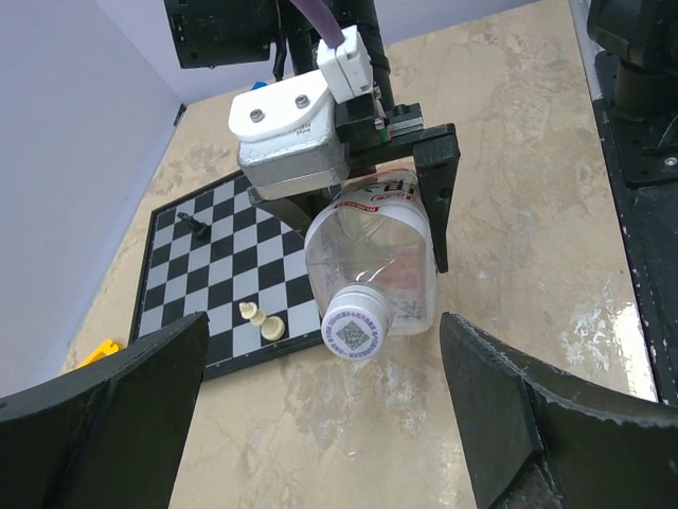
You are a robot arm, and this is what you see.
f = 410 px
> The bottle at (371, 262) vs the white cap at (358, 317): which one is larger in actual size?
The bottle.
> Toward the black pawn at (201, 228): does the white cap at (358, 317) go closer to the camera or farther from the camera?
Farther.
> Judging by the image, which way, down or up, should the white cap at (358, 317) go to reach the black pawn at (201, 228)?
Up.
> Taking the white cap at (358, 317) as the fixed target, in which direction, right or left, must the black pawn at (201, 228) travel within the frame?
Right.
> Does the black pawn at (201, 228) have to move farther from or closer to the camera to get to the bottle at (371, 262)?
Closer.
